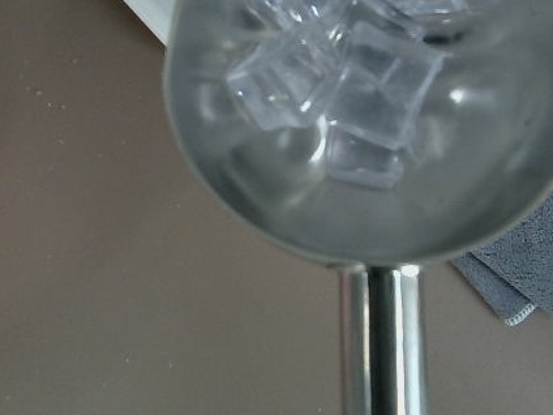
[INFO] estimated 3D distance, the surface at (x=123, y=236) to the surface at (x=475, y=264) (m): 0.190
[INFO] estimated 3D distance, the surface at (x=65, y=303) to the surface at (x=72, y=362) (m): 0.034
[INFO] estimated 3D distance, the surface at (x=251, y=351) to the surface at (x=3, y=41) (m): 0.206
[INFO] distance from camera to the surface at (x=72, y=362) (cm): 34.5
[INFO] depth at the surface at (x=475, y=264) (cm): 32.5
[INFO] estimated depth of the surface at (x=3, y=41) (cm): 30.6
